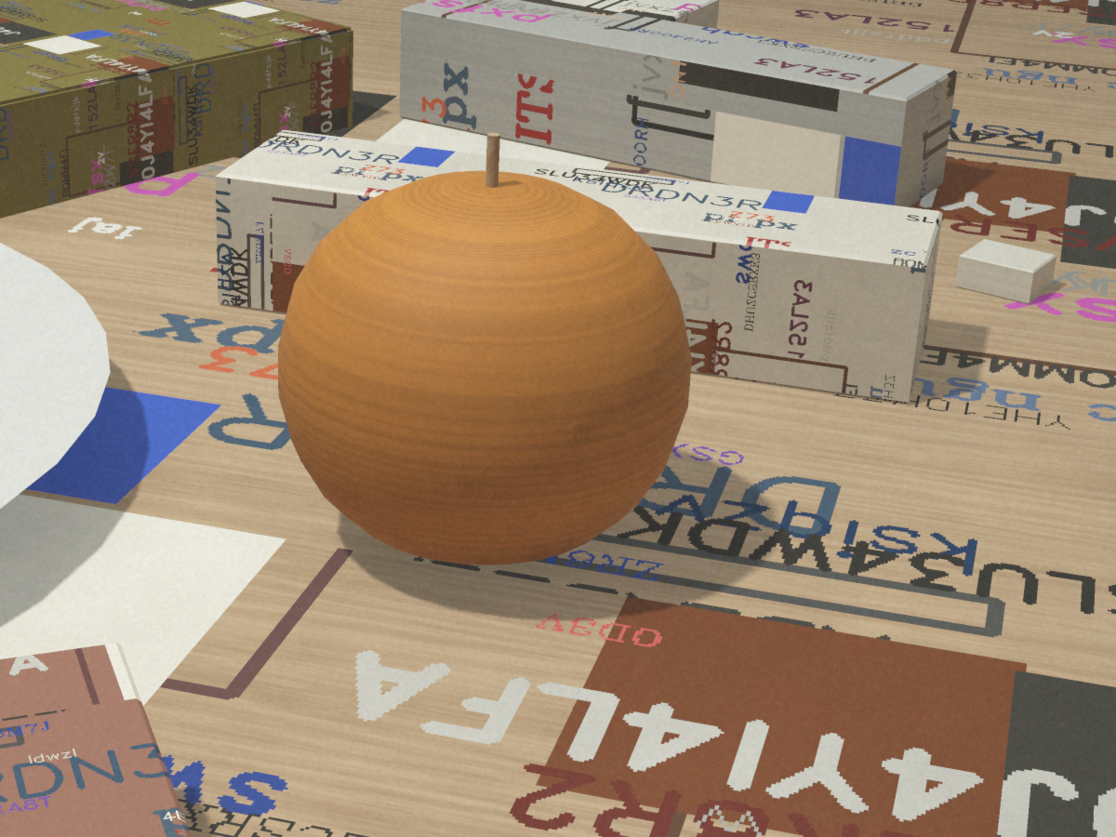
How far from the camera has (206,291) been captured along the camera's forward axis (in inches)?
21.63

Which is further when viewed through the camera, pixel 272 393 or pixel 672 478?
pixel 272 393

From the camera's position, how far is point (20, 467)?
0.402 m

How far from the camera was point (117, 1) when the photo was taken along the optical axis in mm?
707

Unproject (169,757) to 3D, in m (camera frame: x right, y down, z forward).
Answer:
(-0.066, 0.057, 0.346)

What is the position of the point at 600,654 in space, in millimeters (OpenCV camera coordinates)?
(8, 44, 385)

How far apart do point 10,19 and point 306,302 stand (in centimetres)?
33.4

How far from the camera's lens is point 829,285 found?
495 millimetres

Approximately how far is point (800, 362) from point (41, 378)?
0.182 meters

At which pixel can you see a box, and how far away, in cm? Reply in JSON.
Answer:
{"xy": [679, 98], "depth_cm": 65.7}

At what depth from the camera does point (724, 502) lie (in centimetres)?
44.7

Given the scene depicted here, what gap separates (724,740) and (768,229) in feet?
0.593

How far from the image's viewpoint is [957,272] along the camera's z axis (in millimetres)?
580

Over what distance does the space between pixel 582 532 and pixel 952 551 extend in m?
0.086

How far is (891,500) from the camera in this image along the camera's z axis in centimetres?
45.2

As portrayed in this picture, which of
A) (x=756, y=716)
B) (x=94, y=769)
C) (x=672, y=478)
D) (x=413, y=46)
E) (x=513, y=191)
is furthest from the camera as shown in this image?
(x=413, y=46)

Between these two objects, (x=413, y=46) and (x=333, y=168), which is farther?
(x=413, y=46)

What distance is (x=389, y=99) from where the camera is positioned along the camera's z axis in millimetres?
735
